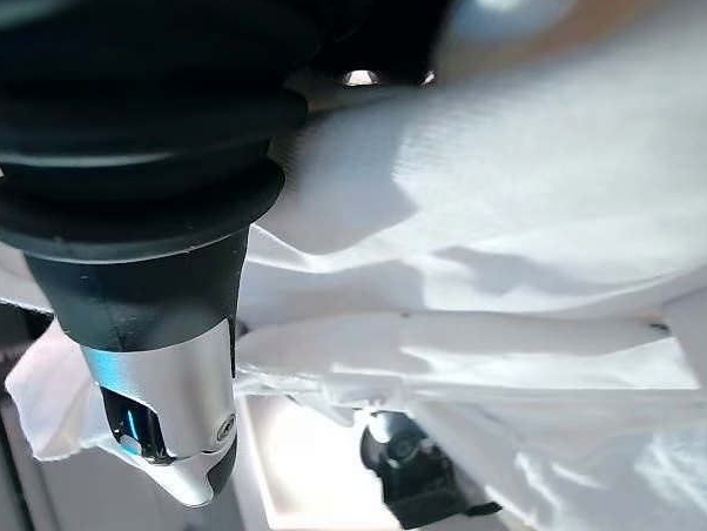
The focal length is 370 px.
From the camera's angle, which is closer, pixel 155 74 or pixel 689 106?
pixel 155 74

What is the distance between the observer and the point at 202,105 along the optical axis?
0.05m

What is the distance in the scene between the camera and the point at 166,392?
8.4 cm

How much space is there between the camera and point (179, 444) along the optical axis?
0.09m

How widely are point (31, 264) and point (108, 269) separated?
0.02m

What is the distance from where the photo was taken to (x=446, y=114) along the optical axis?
68 mm

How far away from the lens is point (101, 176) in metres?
0.05

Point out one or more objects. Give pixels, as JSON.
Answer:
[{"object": "fabric", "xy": [505, 221]}]

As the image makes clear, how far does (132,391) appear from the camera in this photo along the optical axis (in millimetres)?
82

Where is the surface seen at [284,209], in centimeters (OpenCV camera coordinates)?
(-1.6, -1.3, 8.4)

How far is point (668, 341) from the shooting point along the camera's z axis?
0.435 ft

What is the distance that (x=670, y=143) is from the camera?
7.2cm

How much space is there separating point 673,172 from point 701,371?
92mm

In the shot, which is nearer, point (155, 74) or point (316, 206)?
point (155, 74)

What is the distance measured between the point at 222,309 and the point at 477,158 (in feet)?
0.20

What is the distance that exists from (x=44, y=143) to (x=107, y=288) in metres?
0.03

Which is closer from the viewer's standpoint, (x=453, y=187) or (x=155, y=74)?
(x=155, y=74)

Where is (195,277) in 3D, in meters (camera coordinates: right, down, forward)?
(-0.030, 0.002, 0.068)
